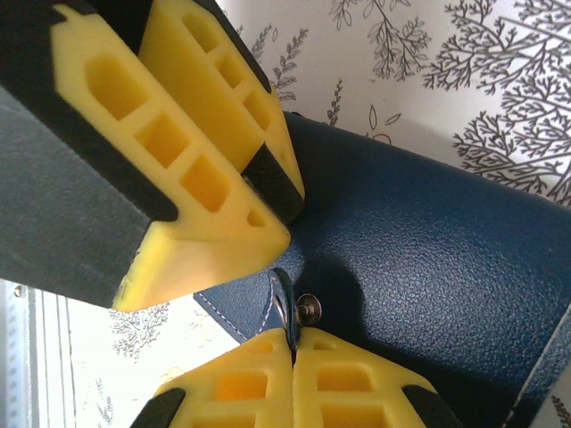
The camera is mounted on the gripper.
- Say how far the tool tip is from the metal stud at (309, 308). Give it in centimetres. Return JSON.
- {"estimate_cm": 1.1}
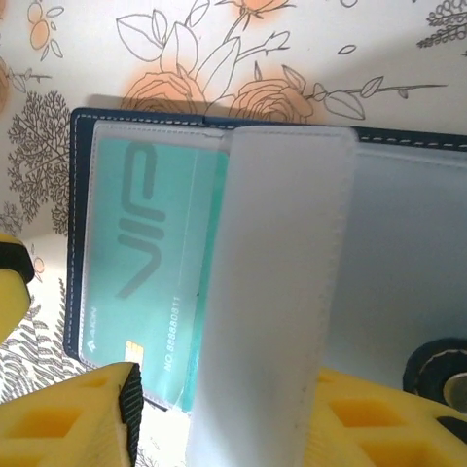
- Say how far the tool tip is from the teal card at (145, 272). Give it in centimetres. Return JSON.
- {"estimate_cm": 4.7}
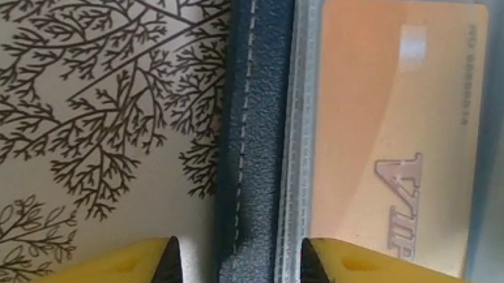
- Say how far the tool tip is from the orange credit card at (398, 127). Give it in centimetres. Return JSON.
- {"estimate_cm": 4.6}
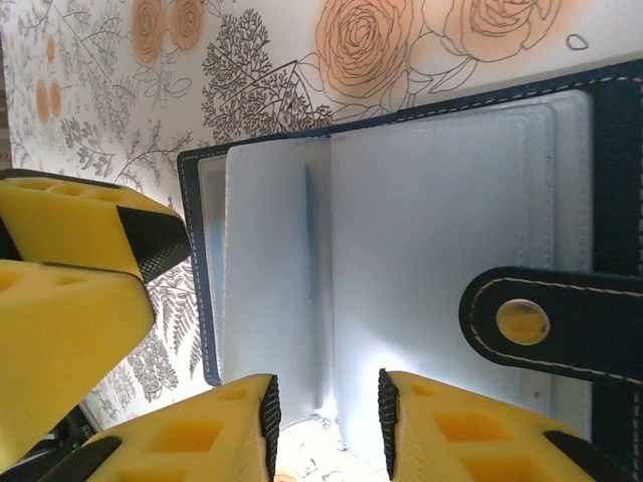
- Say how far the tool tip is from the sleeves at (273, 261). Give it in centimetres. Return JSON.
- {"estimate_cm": 4.3}
